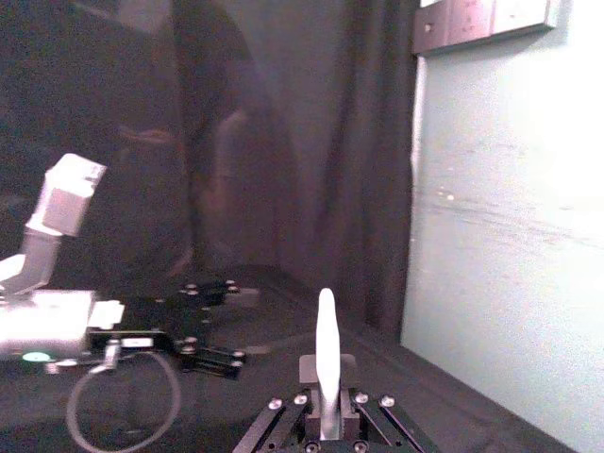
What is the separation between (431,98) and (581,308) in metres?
0.488

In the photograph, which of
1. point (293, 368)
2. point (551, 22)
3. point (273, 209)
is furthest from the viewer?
point (273, 209)

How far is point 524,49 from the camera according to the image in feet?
2.082

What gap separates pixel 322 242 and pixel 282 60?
0.402 metres

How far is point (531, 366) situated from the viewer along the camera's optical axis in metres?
0.673

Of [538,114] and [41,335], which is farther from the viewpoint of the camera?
[538,114]

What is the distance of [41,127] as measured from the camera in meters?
0.637

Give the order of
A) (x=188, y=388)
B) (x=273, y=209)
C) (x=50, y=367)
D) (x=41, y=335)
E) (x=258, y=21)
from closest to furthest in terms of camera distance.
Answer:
1. (x=41, y=335)
2. (x=50, y=367)
3. (x=188, y=388)
4. (x=258, y=21)
5. (x=273, y=209)

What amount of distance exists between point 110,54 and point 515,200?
30.19 inches

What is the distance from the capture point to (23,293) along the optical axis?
28.9cm

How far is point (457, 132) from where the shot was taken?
0.757 meters

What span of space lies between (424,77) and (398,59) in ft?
0.232

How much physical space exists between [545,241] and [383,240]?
32.1 centimetres

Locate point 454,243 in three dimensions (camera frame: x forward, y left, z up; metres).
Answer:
(0.785, -0.324, -0.035)

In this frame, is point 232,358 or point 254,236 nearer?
point 232,358

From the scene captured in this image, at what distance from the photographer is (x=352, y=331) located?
56.8 centimetres

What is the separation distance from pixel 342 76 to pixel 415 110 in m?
0.180

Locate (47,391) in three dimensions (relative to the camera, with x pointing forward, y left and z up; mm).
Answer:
(416, 287, -185)

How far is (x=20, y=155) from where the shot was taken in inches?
25.06

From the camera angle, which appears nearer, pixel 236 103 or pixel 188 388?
pixel 188 388

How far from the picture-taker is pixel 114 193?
2.328 feet

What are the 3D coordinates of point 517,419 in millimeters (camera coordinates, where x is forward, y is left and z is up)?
(388, -228, -202)

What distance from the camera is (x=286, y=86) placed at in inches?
30.32
